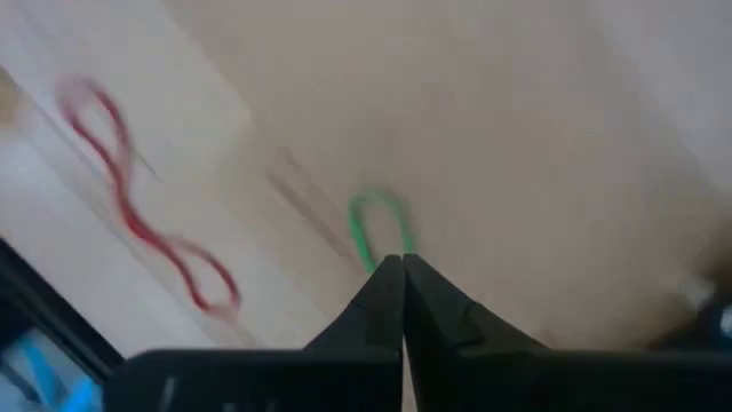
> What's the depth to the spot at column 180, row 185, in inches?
I'd say 8.0 in.
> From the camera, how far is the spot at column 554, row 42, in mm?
About 154 mm.
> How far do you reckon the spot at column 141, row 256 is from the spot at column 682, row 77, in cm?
It's about 28.5 cm.
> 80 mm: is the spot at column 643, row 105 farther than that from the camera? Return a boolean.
true
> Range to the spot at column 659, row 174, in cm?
Roughly 16.3 cm.
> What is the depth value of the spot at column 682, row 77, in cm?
15.1 cm, roughly.
